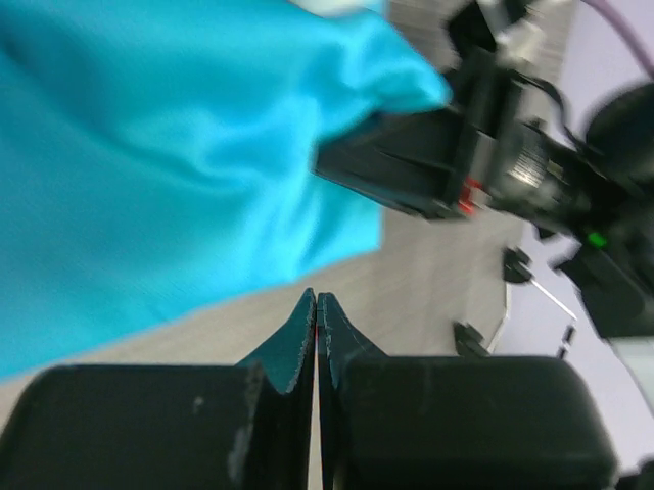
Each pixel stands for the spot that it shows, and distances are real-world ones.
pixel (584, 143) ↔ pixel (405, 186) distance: 11.9 cm
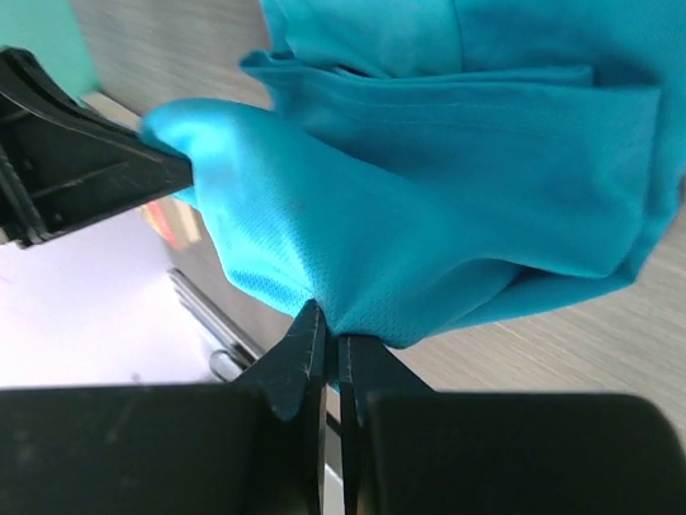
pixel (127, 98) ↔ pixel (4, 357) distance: 45.4 cm
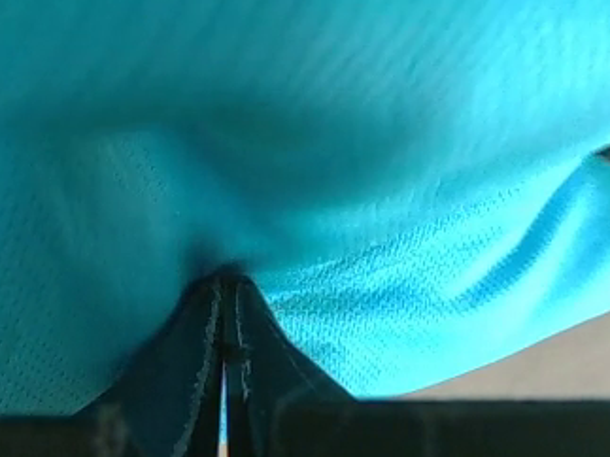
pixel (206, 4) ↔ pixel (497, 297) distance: 12.2 cm
